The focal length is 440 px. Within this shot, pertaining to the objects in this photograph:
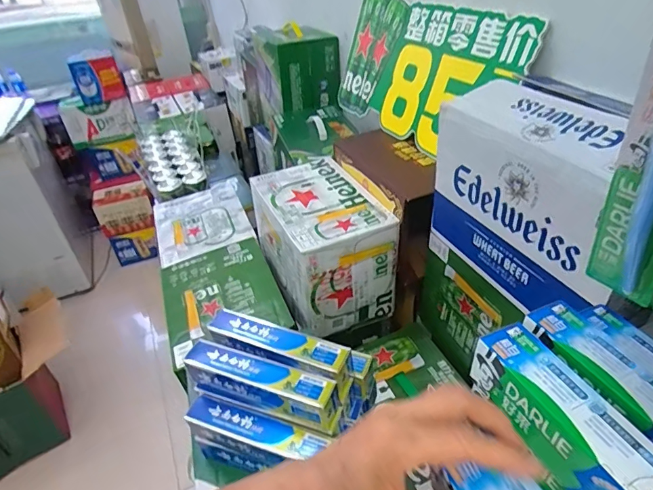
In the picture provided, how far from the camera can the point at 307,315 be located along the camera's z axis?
2.487 ft

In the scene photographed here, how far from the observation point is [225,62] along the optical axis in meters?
2.300

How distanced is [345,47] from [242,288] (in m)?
0.847

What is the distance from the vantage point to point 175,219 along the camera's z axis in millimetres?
1085

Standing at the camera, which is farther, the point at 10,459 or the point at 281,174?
the point at 10,459

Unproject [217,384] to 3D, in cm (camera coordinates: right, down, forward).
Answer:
(-12.8, 16.4, 51.9)

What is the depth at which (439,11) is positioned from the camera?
31.04 inches

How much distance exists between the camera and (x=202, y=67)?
96.85 inches

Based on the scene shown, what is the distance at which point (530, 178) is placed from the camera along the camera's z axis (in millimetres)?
469

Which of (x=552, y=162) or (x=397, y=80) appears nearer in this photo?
(x=552, y=162)

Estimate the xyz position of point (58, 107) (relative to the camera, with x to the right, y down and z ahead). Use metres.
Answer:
(-1.416, -0.729, 2.331)

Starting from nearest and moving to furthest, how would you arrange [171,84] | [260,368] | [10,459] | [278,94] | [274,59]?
[260,368]
[274,59]
[278,94]
[10,459]
[171,84]

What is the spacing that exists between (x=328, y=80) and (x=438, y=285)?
0.809 metres

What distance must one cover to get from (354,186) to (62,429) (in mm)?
1652

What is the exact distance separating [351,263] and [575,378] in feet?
1.444

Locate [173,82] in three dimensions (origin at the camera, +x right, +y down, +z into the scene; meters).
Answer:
(-0.834, -0.885, 2.407)

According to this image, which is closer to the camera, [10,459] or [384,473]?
[384,473]

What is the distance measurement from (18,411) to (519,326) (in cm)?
178.3

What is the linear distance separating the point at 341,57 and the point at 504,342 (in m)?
1.183

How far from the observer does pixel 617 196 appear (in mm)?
262

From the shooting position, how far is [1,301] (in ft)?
5.417

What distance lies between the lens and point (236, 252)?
0.910 meters

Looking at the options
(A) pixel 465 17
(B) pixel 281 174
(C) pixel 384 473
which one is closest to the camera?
(C) pixel 384 473
